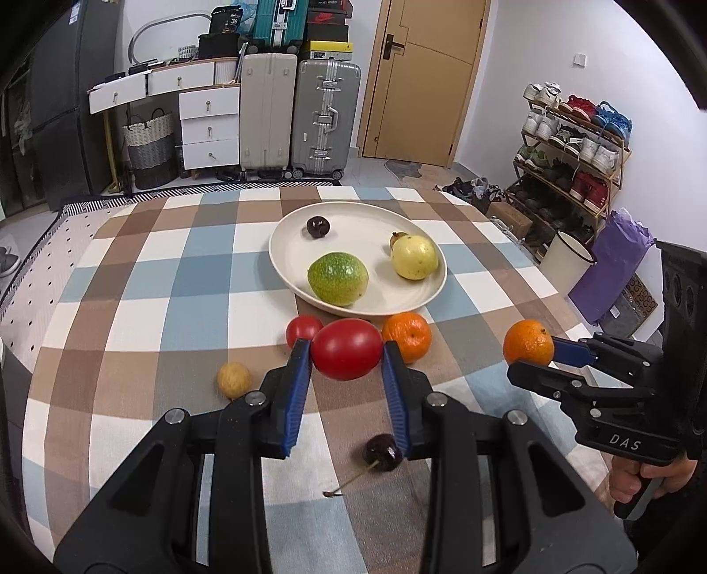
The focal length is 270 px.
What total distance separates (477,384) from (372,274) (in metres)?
0.159

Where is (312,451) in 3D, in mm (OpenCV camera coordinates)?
(-23, 119, 156)

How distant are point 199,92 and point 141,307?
140.5cm

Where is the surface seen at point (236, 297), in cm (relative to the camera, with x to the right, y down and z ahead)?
(-10.6, 2.1, 24.8)

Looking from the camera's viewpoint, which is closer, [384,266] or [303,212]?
[384,266]

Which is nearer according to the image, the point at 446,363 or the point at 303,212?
the point at 446,363

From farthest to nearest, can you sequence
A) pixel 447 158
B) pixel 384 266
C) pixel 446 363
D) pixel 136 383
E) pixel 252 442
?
1. pixel 447 158
2. pixel 384 266
3. pixel 446 363
4. pixel 136 383
5. pixel 252 442

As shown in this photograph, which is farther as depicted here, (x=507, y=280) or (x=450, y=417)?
(x=507, y=280)

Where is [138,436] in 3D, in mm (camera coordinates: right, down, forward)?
(-152, 118, 129)

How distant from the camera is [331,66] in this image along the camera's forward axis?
1.115 metres

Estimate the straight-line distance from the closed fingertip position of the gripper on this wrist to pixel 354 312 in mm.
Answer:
90

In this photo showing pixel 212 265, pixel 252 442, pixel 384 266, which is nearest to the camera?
pixel 252 442

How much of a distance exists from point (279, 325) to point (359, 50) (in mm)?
2041

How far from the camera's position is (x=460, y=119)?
6.434ft

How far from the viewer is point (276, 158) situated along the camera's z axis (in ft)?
4.743

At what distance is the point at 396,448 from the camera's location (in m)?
0.142

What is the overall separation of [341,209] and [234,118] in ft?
4.251

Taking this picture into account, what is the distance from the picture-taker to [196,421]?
0.069m

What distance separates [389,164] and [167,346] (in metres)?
2.141

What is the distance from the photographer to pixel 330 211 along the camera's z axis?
1.172 feet

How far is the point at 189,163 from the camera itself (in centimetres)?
130.1

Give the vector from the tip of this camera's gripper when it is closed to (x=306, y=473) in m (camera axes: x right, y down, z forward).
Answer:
(-0.025, 0.095, 0.013)

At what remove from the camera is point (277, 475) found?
5.47 inches

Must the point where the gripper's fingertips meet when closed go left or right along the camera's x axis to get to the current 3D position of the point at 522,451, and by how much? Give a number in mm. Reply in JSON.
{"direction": "right", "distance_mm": 48}

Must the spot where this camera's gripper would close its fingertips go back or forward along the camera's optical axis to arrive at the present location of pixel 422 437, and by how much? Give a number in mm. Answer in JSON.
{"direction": "back", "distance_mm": 63}

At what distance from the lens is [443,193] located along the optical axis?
526 millimetres
